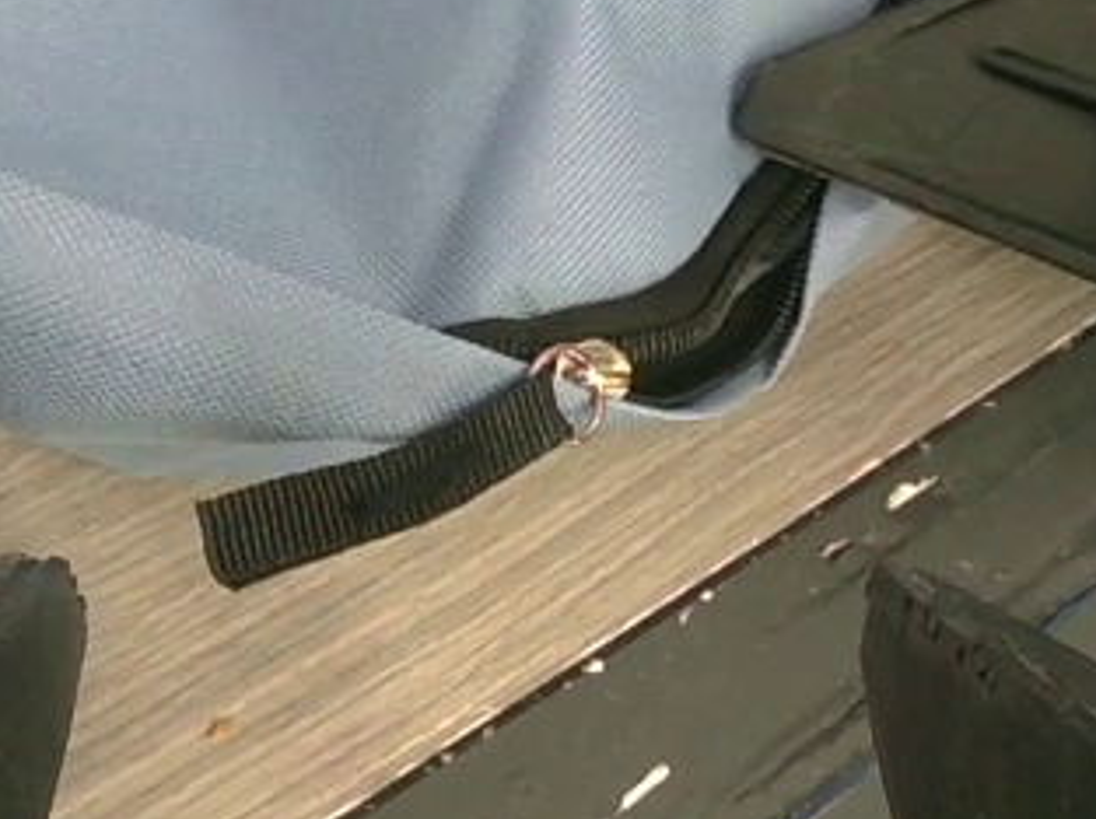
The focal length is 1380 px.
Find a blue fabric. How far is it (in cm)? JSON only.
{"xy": [134, 1], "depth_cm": 20.6}
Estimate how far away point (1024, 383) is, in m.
0.338
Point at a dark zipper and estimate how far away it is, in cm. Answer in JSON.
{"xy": [656, 348], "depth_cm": 18.4}
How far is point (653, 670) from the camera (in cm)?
29.2
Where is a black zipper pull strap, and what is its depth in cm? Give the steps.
Location: (274, 526)
Opposite edges: (209, 558), (623, 378)
Span in pixels = sqrt((623 - 209)^2 + (558 - 378)^2) = 451 px
Actual span ≈ 5.6 cm
Depth = focal length * actual span / span in pixels = 1380 * 5.6 / 451 = 17.1 cm
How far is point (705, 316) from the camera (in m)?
0.190
